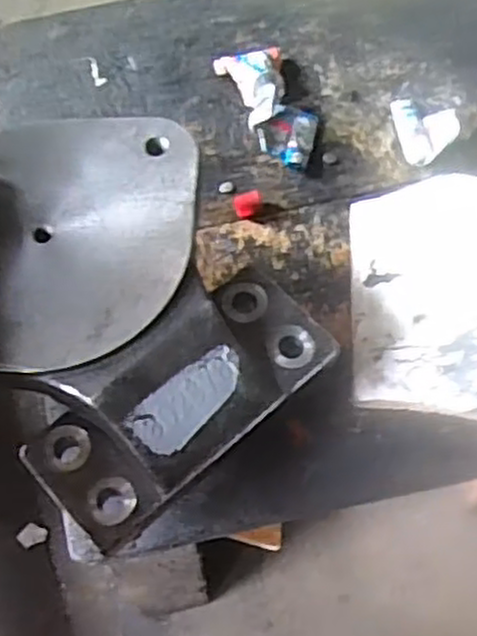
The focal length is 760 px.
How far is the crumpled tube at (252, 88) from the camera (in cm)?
44.5
